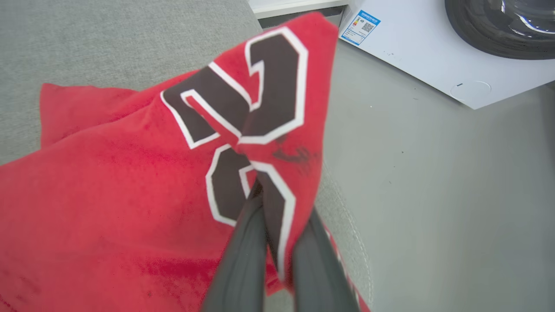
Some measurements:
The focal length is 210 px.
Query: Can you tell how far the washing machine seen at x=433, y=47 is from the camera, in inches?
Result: 19.2
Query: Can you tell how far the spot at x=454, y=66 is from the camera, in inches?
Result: 20.0
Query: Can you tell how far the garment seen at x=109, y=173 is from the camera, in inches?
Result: 5.6
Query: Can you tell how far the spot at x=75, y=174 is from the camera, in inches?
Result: 5.3
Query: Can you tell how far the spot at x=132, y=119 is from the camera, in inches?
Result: 5.7
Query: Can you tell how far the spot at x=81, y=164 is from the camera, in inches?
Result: 5.4
